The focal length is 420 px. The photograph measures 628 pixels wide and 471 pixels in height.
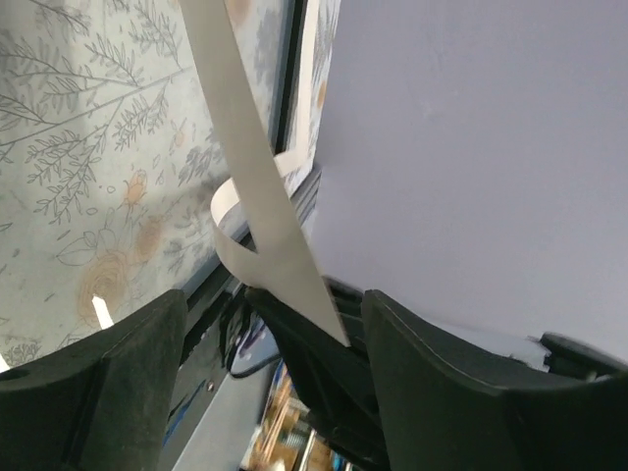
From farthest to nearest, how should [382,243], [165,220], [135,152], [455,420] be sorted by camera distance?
[382,243], [165,220], [135,152], [455,420]

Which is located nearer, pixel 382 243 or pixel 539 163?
pixel 539 163

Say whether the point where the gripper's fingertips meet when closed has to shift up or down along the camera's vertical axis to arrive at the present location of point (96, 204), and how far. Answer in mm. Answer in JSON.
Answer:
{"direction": "up", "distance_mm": 35}

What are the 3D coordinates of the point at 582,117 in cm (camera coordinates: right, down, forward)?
(37.6, -16.6, 62.2)

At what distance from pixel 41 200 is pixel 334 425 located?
172 millimetres

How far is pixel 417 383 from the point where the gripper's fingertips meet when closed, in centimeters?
6.8

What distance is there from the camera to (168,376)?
0.392 feet

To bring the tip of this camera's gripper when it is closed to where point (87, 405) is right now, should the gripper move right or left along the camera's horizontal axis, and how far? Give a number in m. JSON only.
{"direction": "left", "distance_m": 0.025}

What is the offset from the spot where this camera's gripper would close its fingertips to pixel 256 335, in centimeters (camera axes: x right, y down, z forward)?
(-6.4, 11.3, 41.2)

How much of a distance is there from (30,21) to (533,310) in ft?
2.725

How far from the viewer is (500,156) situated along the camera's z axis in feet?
2.217

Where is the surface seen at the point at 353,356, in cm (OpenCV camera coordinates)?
(1.8, 5.5, 19.3)

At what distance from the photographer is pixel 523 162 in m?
0.671

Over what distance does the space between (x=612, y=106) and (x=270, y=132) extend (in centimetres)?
49.4

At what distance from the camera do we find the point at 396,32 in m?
0.626

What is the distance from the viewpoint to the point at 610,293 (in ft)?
2.381

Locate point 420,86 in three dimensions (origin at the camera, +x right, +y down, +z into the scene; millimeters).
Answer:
(160, -225, 655)

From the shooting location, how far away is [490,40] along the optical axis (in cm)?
60.5

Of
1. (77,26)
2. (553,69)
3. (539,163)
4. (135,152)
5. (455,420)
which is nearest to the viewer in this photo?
(455,420)

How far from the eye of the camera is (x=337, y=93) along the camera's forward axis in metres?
0.688

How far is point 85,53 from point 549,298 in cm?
79.9

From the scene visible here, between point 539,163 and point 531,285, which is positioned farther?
point 531,285

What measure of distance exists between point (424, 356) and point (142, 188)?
7.44 inches

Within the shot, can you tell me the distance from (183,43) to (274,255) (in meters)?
0.133

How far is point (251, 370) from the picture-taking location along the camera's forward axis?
1.939ft

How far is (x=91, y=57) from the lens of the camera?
16.5 cm

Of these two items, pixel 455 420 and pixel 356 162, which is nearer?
pixel 455 420
